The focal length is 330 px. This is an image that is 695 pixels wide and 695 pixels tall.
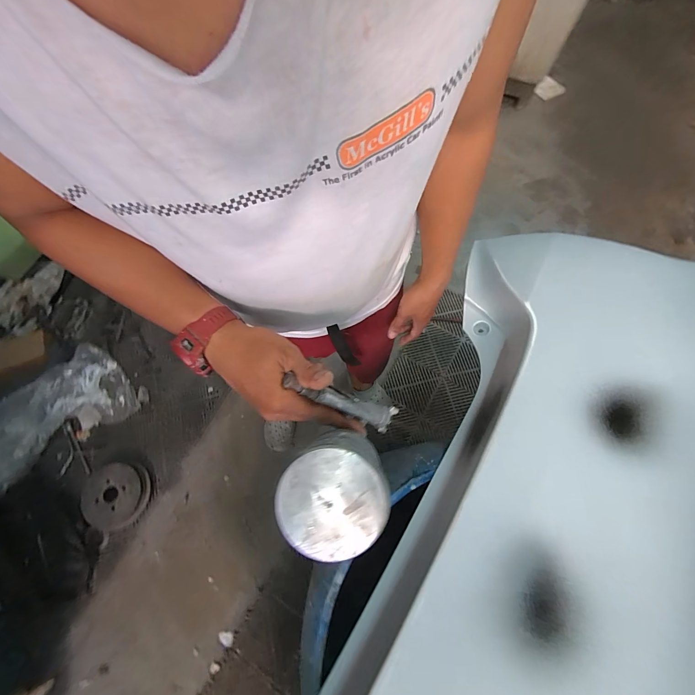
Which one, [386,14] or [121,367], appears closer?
[386,14]

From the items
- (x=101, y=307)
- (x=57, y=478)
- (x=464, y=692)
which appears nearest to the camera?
(x=464, y=692)

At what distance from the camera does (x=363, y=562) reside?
1.490 ft

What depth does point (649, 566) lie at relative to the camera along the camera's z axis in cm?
32.4

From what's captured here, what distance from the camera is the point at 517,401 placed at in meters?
0.42

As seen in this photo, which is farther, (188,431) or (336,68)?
(188,431)

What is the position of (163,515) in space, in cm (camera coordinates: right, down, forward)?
(-69.1, 62.8, 119.5)

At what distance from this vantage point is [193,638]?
42.50 inches

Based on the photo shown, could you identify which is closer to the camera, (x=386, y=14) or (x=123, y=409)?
(x=386, y=14)

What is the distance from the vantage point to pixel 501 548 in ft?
1.14

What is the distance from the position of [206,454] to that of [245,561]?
1.365ft

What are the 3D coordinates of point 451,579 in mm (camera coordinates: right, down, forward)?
(105, 238, 339)

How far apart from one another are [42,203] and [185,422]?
47.84 inches

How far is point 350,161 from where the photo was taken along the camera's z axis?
0.727 ft

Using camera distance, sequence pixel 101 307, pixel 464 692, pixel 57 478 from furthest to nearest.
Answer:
1. pixel 101 307
2. pixel 57 478
3. pixel 464 692

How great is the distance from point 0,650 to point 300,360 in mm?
1681

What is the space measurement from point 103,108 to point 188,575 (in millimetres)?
1432

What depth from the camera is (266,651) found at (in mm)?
1060

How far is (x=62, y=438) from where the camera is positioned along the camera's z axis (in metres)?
1.29

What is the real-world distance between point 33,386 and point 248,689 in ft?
4.49

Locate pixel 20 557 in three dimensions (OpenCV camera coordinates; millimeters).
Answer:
(-1167, 748, 1124)

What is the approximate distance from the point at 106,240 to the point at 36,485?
56.62 inches

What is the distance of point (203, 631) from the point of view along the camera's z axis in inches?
42.91
